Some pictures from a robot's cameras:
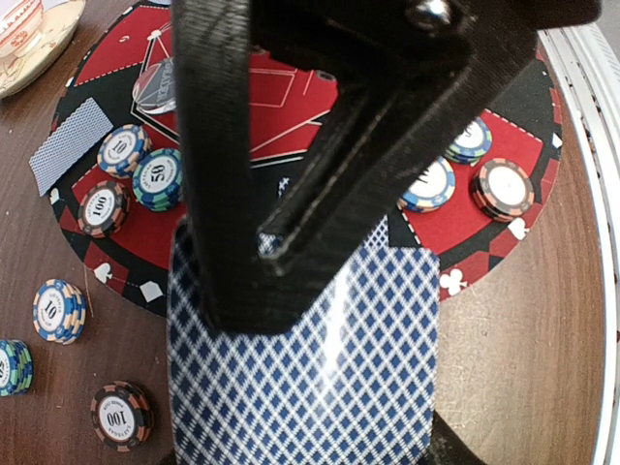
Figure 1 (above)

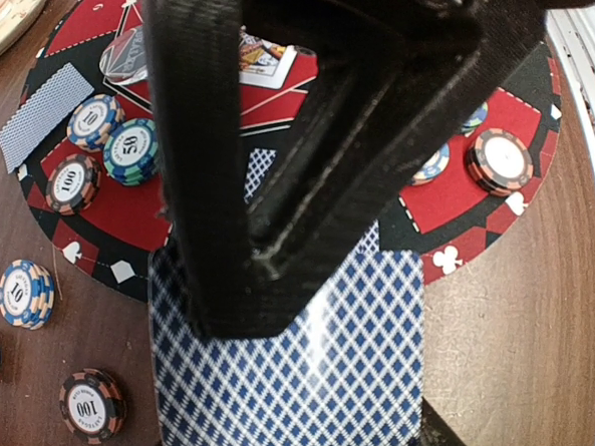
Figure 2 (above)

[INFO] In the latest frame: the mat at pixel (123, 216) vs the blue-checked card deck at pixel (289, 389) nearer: the blue-checked card deck
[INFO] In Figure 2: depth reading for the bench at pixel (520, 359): 142 mm
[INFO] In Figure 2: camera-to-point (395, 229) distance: 167 mm
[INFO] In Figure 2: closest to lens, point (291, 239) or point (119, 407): point (291, 239)
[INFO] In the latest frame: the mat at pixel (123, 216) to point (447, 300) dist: 182 mm
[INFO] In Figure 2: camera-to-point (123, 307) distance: 164 mm
